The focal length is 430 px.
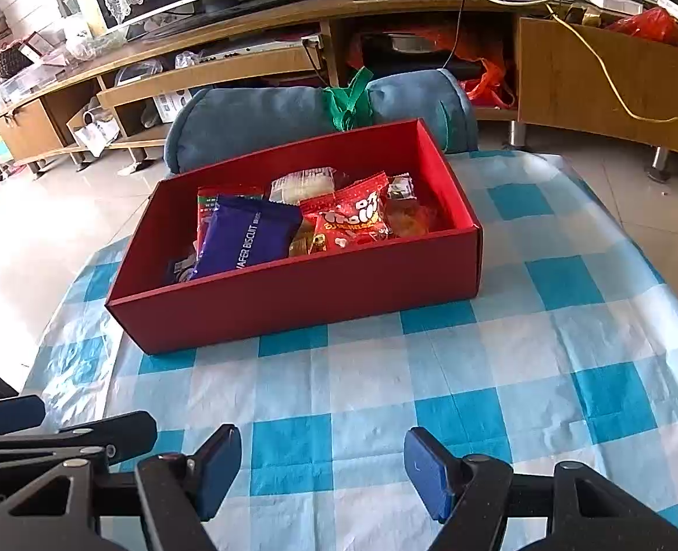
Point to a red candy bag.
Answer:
(356, 213)

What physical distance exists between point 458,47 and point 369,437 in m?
0.859

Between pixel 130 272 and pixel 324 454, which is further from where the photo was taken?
pixel 130 272

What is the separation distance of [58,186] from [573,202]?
1.727 m

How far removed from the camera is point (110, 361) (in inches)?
14.15

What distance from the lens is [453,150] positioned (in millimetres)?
465

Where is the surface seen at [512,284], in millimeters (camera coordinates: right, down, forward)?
(140, 4, 332)

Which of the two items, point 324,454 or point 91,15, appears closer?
point 324,454

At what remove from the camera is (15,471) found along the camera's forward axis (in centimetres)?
8.2

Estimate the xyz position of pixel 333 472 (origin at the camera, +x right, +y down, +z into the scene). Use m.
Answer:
(-0.003, 0.123, 0.253)

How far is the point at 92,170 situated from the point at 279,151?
1.353m

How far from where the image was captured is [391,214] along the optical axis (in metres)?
0.372

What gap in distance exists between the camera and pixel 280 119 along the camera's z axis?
0.474 metres

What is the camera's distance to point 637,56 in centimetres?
61.6

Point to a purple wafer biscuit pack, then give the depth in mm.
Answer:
(245,236), 352 mm

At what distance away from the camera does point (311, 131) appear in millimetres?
471

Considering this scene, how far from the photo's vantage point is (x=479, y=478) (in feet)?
0.260

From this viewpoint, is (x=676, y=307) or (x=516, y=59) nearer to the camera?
(x=676, y=307)

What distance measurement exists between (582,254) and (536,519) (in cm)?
23.1
